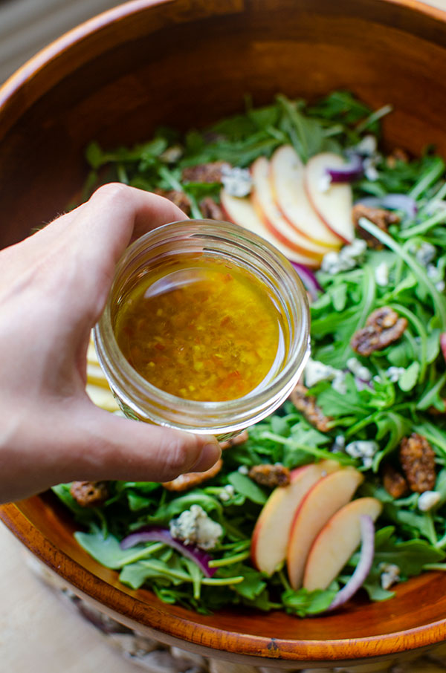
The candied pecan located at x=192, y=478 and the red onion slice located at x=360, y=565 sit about 8.2 centimetres from each other.
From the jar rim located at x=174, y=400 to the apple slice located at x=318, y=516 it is 12.8 centimetres.
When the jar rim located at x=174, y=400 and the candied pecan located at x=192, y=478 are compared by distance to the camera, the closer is the jar rim.
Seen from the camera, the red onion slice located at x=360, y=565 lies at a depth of 40.0 centimetres.
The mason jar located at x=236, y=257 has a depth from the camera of 36.2 centimetres.
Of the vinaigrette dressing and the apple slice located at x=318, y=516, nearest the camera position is the vinaigrette dressing.
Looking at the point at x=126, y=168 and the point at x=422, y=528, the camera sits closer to the point at x=422, y=528.
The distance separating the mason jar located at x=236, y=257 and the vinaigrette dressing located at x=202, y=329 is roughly 3.6 centimetres.
